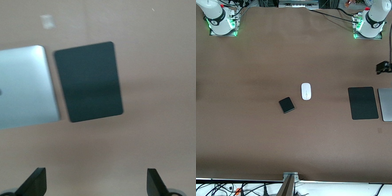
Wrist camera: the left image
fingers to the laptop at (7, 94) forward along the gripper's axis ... 12 inches.
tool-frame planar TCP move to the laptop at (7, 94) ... Left by 10 inches; up by 3 inches.
